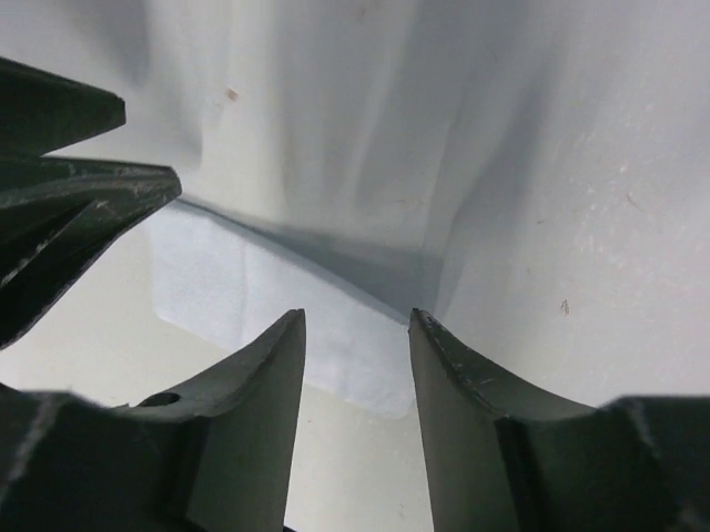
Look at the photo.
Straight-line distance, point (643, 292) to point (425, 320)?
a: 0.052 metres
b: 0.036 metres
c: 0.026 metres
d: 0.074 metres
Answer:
d
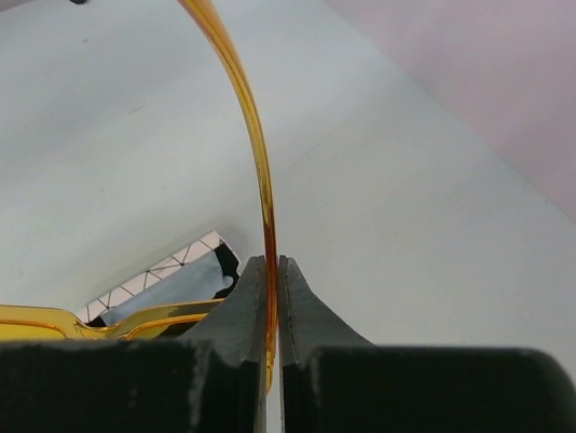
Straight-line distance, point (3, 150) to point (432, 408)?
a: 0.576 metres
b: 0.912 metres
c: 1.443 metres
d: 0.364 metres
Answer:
a
